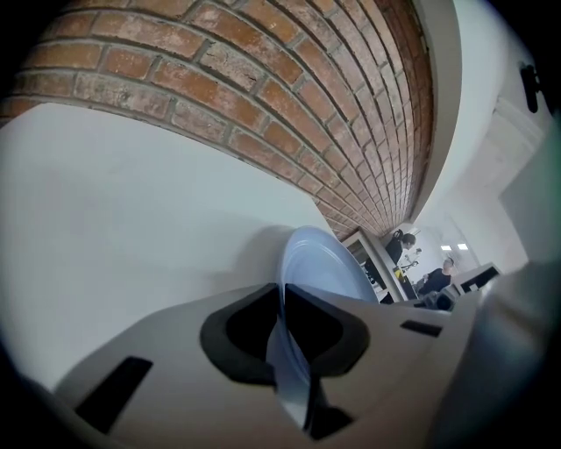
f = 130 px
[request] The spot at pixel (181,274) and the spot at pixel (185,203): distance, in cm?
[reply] 8.4 centimetres
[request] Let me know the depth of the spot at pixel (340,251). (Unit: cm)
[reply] 22.5 centimetres
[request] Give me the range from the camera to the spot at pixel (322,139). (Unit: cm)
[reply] 31.5 centimetres
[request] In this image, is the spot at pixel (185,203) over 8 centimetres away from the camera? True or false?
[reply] true
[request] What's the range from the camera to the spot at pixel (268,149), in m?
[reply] 0.295 metres
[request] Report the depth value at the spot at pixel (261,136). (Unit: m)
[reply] 0.264 metres
